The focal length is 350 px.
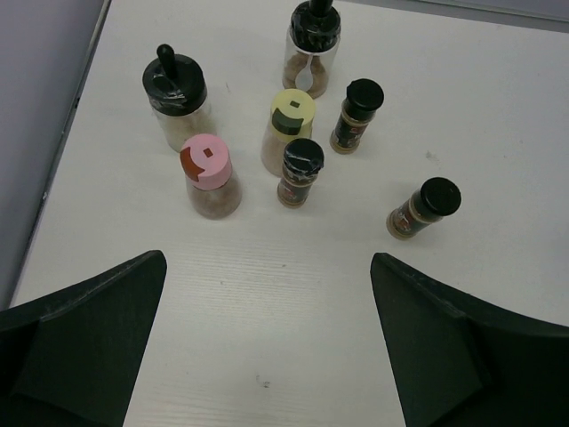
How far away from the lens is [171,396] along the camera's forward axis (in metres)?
0.359

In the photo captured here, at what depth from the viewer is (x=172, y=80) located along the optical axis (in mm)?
343

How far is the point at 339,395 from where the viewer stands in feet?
1.213

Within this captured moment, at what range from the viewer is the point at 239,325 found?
1.264ft

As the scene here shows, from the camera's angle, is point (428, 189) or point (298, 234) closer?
point (428, 189)

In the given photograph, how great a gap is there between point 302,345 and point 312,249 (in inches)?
4.31

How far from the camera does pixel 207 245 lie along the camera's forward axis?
1.346 feet

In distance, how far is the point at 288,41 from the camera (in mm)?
410

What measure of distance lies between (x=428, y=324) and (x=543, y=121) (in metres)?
0.556

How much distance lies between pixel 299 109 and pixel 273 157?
2.99 inches

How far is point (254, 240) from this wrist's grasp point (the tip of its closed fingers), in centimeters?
26.8

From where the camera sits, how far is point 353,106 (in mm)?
367

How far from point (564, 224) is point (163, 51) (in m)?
0.520

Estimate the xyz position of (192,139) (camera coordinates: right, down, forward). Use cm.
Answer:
(-8.5, -7.7, 33.3)

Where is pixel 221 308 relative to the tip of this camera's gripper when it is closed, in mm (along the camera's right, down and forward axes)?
(-61, 83, 240)

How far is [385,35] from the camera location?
1.730 feet

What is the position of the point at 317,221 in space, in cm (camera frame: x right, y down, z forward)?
(4.5, 0.3, 42.8)

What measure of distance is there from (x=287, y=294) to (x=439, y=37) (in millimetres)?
458

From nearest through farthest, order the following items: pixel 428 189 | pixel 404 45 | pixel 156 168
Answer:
pixel 428 189 < pixel 156 168 < pixel 404 45

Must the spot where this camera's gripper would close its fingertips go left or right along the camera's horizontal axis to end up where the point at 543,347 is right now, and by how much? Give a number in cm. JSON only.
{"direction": "right", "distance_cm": 4.5}

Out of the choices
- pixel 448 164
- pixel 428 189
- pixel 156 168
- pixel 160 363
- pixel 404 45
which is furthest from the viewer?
pixel 404 45

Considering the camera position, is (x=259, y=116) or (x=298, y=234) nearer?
(x=298, y=234)

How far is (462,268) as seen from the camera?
42.2 cm

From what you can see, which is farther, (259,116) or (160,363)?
(259,116)

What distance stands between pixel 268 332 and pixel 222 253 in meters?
0.103

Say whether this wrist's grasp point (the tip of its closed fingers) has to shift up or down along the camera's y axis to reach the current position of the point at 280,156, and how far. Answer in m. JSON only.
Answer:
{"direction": "up", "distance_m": 0.089}

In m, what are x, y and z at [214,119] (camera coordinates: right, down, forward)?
(-0.088, -0.132, 0.462)
